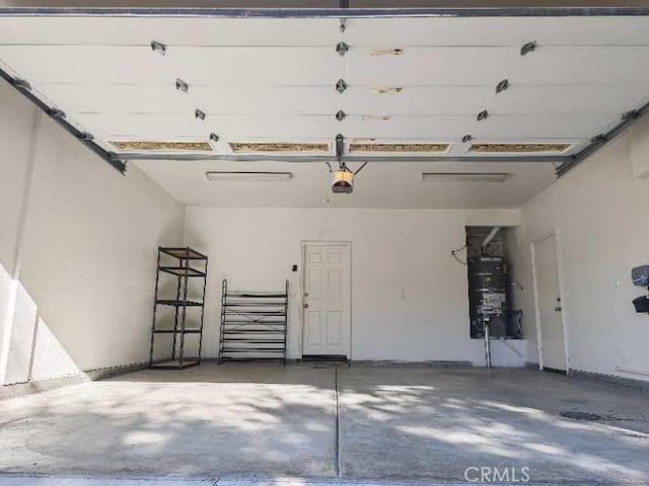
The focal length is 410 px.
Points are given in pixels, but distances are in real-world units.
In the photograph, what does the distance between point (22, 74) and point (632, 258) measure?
5733 mm

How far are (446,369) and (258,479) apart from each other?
5.51 meters

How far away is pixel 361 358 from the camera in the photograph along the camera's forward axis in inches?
277

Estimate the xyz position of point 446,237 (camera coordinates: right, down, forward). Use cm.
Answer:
(221, -10, 742)

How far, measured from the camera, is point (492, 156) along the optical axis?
4395mm

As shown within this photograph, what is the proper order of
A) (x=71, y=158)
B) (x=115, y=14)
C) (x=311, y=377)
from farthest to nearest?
(x=311, y=377) > (x=71, y=158) > (x=115, y=14)

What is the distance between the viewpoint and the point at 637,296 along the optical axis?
420cm

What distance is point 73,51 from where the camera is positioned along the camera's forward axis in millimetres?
2756

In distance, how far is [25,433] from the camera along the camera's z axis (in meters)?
2.31

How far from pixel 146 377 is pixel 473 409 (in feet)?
12.2

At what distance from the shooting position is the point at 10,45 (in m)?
2.70

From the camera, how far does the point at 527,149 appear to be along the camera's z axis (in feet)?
14.0

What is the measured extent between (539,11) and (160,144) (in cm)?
347

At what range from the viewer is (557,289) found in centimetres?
596

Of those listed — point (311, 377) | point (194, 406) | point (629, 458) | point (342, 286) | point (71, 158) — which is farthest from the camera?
point (342, 286)

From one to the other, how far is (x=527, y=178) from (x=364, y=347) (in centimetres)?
371

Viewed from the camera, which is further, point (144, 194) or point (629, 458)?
point (144, 194)

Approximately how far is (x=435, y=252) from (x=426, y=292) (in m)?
0.73

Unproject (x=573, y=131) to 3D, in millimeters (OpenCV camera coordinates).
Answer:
(2312, -1041, 3818)

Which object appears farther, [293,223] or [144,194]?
[293,223]

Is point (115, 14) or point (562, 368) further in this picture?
point (562, 368)

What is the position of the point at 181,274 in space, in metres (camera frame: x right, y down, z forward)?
(-2.28, 0.51, 6.54)

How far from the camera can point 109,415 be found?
2.81m
